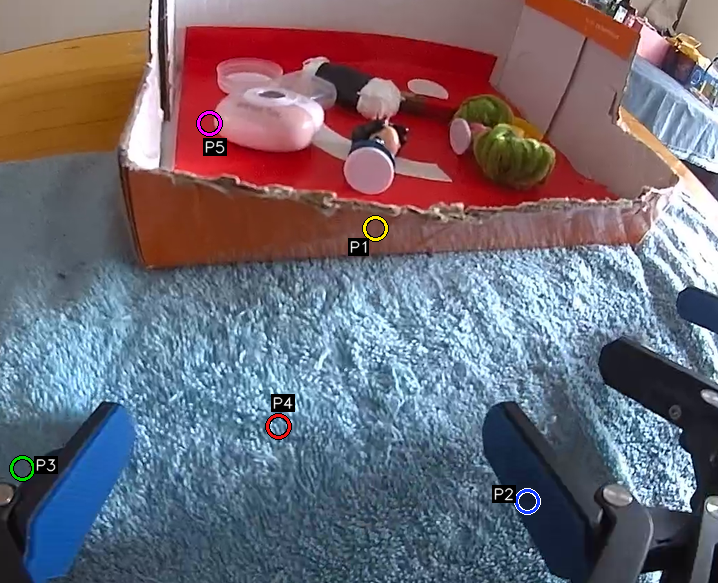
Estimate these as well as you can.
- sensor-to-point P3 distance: 8.3 cm.
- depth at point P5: 20.3 cm.
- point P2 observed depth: 8.5 cm.
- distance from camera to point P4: 11.7 cm.
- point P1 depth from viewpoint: 13.4 cm.
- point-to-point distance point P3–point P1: 13.2 cm.
